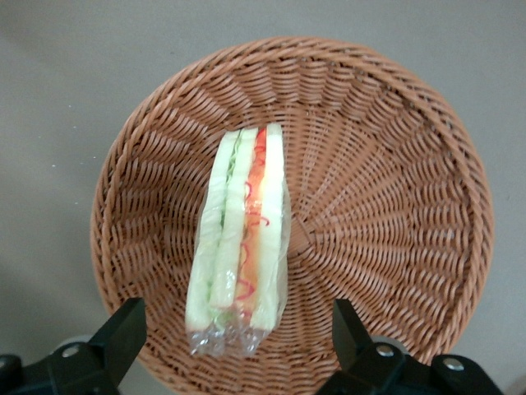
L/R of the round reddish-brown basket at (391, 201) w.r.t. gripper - right
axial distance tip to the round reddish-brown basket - 4 inches
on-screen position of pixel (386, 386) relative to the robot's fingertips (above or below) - below
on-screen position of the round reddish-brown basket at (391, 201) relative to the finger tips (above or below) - above
